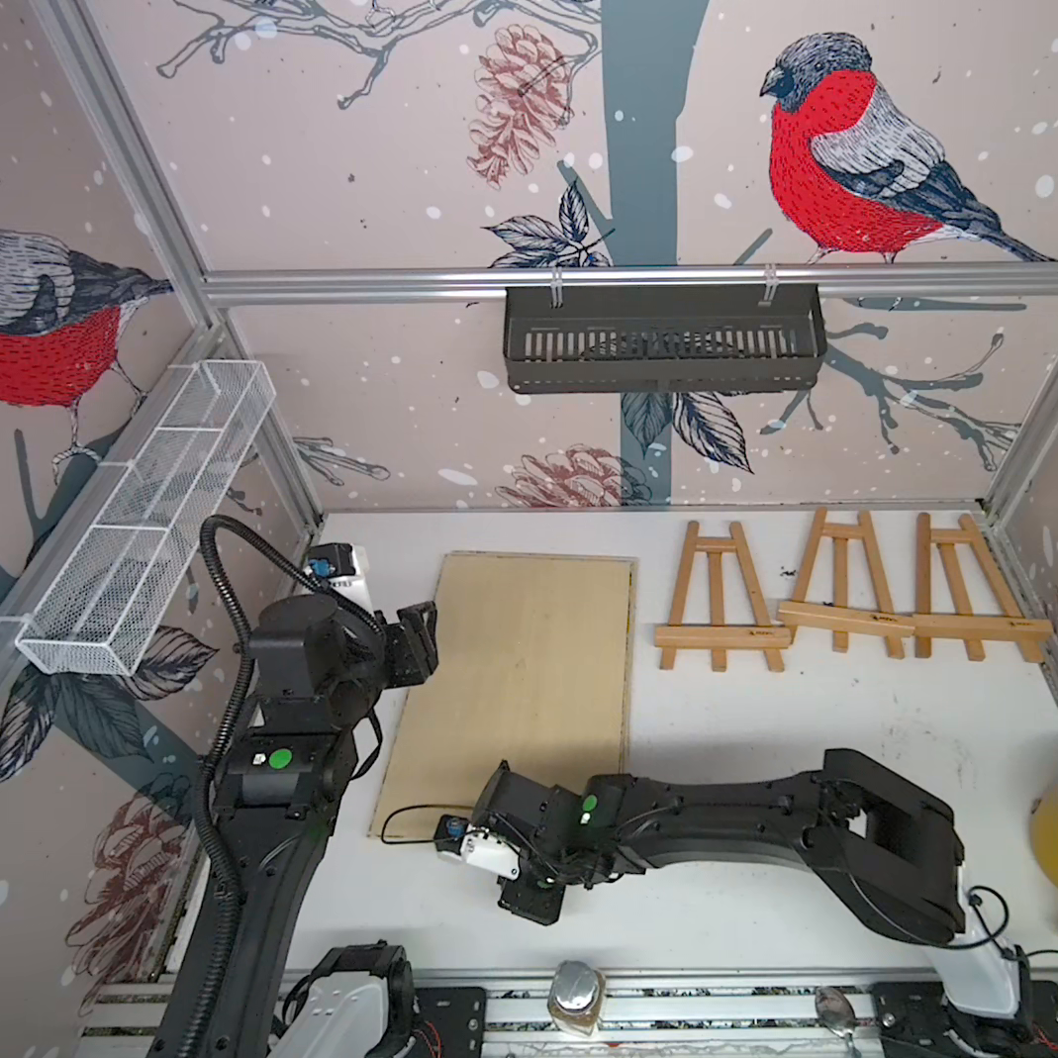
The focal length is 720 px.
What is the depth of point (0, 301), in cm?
67.4
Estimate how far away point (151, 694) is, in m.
0.875
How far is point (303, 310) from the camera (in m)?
1.007
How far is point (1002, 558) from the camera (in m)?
1.206
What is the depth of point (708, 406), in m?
1.143
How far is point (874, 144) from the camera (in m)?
0.850
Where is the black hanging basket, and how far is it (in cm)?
(554, 345), 95.3 cm
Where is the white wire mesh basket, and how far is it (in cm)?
(92, 617), 70.7 cm
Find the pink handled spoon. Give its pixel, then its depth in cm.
(835, 1007), 76.9 cm
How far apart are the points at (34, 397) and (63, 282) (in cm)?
13.4
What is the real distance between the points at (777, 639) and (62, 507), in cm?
85.6
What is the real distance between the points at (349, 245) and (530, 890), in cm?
80.4
